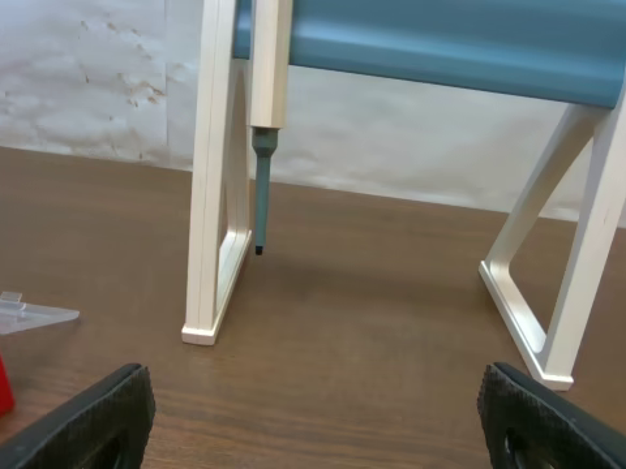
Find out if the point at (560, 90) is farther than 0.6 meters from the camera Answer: No
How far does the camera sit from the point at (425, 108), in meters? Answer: 0.582 meters
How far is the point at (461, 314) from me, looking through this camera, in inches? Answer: 16.1 inches
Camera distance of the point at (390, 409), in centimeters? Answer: 30.5 centimeters
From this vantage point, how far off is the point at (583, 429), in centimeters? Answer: 6.7 centimeters
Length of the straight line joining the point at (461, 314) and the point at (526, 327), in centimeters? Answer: 5.7 centimeters
